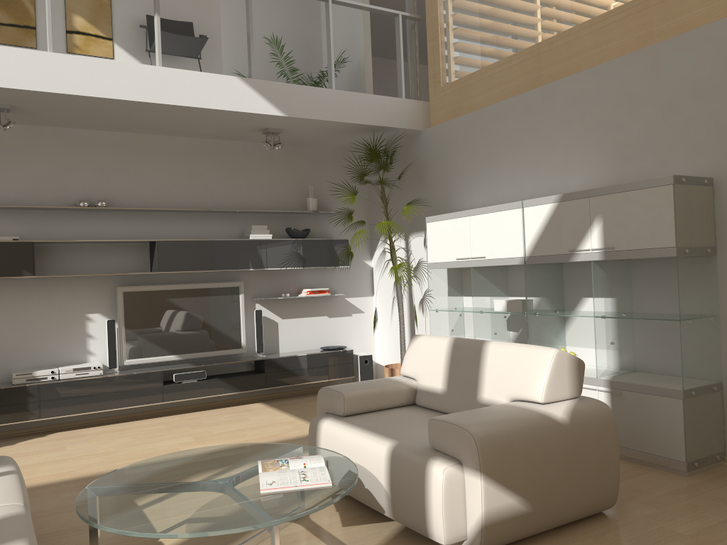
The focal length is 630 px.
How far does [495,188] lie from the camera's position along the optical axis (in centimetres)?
552

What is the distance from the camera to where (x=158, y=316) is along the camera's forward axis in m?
6.00

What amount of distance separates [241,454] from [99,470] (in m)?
1.68

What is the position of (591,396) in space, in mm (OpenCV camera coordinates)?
(1526, 831, 4222)

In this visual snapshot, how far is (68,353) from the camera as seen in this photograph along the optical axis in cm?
567

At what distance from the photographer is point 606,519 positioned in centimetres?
308

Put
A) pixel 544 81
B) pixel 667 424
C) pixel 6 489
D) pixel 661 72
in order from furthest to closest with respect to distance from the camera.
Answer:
1. pixel 544 81
2. pixel 661 72
3. pixel 667 424
4. pixel 6 489

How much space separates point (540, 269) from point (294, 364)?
283 cm

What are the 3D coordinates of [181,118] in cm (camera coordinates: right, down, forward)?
(-161, -136, 556)

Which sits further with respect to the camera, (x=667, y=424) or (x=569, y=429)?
(x=667, y=424)

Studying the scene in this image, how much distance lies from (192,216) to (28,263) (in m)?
1.56

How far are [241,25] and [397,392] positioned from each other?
5.71 m

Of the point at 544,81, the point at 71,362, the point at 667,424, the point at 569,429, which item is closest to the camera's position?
the point at 569,429

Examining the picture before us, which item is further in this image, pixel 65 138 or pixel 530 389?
pixel 65 138

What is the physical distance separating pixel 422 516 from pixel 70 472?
8.82 ft

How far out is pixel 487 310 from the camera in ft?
17.3

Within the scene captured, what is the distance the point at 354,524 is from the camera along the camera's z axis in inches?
124

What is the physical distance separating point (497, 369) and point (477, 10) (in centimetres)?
383

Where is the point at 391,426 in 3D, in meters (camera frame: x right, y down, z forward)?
(0.15, 0.83, 3.38)

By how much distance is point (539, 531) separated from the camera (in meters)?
2.86

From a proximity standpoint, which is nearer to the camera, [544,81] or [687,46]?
[687,46]

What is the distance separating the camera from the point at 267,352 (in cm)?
664

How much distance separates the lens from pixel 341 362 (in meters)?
6.75
